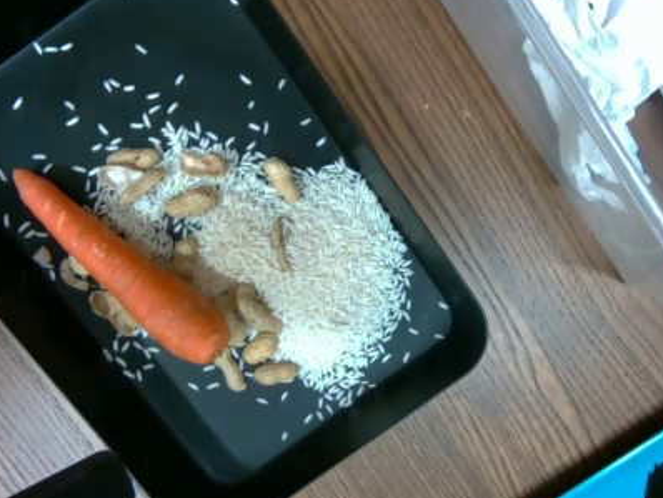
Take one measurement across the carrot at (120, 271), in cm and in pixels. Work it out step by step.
True size ≈ 12.8 cm
Edge pixels: (19, 190), (219, 350)
Size in pixels = √((219 − 19)² + (350 − 190)²) = 256 px
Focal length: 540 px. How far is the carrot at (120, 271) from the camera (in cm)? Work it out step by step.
Depth = focal length × true size / size in pixels = 540 × 12.8 / 256 = 27.0 cm
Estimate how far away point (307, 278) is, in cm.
29.1
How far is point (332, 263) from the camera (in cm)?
29.2
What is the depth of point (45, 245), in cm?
28.2
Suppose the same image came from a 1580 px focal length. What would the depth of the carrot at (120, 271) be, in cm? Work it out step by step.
Depth = focal length × true size / size in pixels = 1580 × 12.8 / 256 = 79.0 cm
